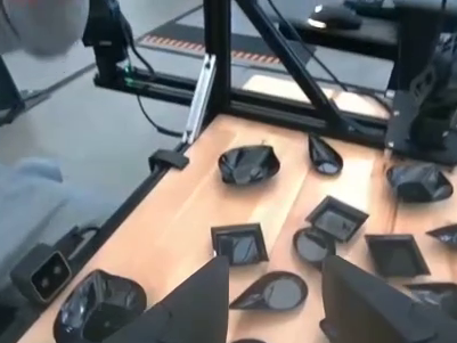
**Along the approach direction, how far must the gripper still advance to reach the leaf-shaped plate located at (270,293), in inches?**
9.7 inches

